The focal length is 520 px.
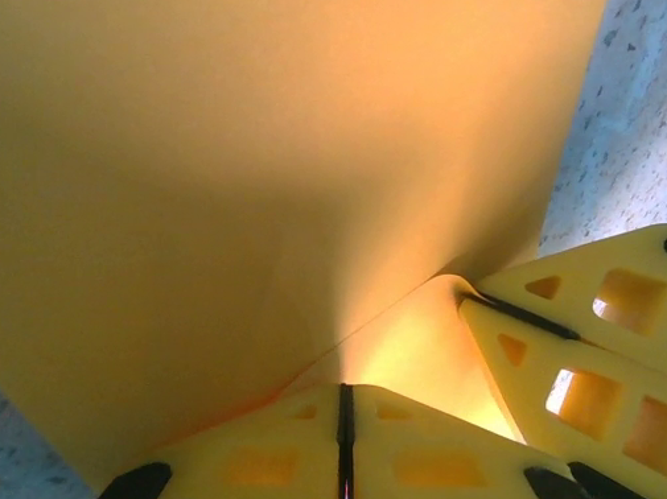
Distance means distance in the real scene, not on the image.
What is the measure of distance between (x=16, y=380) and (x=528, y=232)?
0.102 meters

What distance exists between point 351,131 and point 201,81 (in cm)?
2.3

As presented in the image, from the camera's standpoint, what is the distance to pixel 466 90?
78mm

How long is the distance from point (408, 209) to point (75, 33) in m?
0.055

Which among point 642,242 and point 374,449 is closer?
point 374,449

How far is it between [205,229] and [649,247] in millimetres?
79

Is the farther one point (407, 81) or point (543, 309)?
point (543, 309)

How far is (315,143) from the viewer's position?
2.53 inches

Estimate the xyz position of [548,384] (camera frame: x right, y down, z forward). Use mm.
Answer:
(38, 24, 92)

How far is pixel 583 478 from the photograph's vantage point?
0.083m

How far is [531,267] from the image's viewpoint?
101mm

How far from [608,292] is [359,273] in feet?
0.182

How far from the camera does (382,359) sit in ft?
0.332

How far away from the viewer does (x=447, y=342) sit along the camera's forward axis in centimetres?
11.5

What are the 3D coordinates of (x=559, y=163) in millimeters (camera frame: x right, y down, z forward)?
(50, -19, 111)

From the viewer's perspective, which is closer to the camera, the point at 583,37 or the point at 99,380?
the point at 99,380

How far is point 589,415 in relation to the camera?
9.2cm

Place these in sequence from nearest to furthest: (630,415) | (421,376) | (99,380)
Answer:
1. (99,380)
2. (630,415)
3. (421,376)

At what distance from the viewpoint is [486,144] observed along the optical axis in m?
0.089

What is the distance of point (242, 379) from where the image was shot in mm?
78

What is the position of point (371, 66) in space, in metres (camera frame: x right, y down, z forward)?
(0.005, -0.023, 0.064)

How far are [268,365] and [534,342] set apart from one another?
0.050m

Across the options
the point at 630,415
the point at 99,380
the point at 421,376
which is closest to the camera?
the point at 99,380
